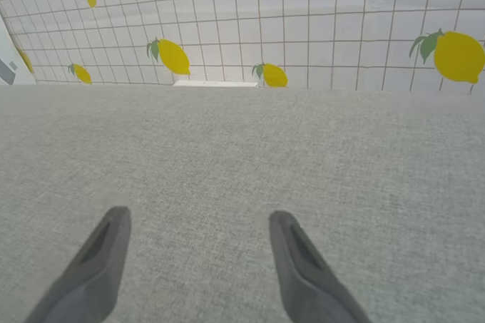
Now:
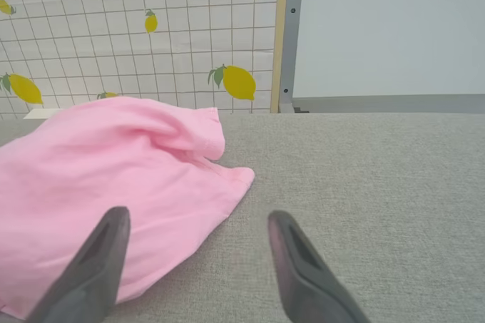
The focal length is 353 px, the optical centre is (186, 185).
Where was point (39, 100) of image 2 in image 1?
[186, 71]
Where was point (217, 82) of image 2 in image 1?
[425, 54]
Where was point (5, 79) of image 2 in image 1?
[154, 45]
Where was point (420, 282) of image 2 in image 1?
out of view
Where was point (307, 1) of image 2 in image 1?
out of view
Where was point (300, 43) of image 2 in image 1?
out of view
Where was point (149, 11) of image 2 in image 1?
out of view
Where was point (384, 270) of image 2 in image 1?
out of view
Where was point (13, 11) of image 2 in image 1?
out of view
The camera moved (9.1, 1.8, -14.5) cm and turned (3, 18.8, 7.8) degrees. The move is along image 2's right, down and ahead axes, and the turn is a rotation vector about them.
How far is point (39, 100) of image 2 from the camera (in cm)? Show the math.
Match in image 1: (186, 71)
Lens distortion: small
Corrected for the turn = (186, 71) rotated by (-3, -18.8, -7.8) degrees = (52, 94)
Parallax in x = 52 - 39 = 13 px
Pixels from centre = 52 - 186 = -134 px
Depth = (focal length * move right - pixels from centre * move ahead) / parallax = (353 * 9.1 - (-134) * (-14.5)) / 13 = (3212.3 - 1943) / 13 = 1269.3 / 13 = 97.6 cm
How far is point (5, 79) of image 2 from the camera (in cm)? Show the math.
Match in image 1: (154, 45)
Lens distortion: small
Corrected for the turn = (154, 45) rotated by (-3, -18.8, -7.8) degrees = (11, 68)
Parallax in y = 68 - 79 = -11 px
Pixels from centre = 68 - 185 = -117 px
Depth = (focal length * move down - pixels from centre * move ahead) / parallax = (353 * 1.8 - (-117) * (-14.5)) / (-11) = (635.4 - 1696.5) / (-11) = -1061.1 / (-11) = 96.5 cm
